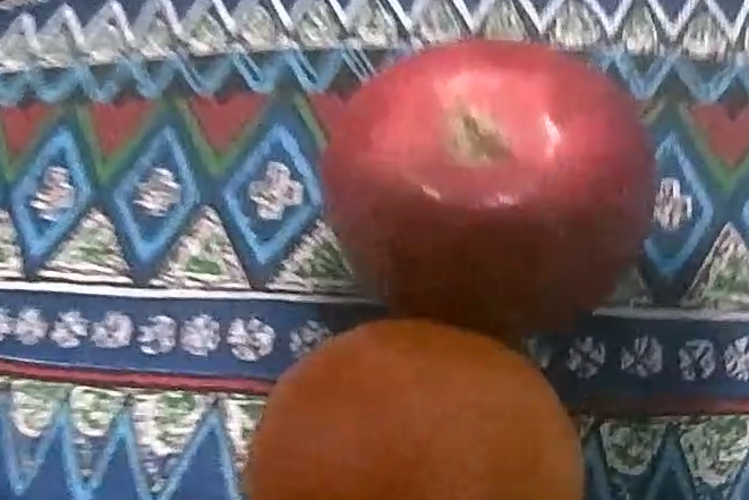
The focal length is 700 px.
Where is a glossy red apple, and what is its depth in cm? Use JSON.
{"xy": [488, 175], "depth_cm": 12.6}
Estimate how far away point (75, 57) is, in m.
0.19
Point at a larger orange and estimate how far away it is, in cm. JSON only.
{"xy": [414, 466], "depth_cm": 11.4}
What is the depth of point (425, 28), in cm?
18.0
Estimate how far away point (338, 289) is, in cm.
18.1
